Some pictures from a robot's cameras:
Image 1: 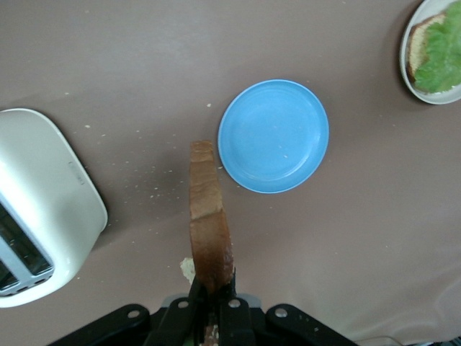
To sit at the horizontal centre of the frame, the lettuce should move left.
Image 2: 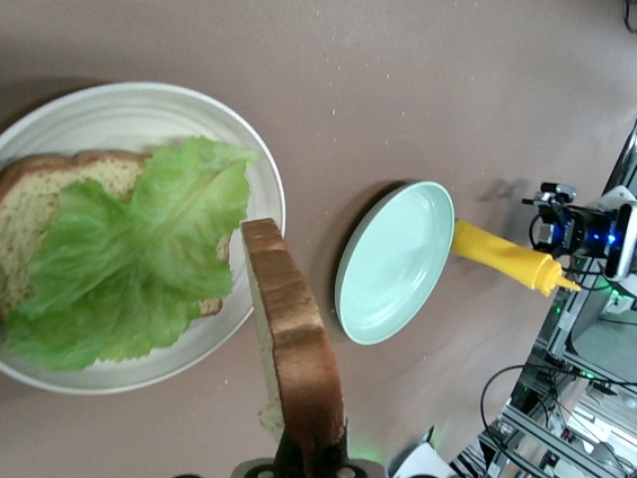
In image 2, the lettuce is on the left.
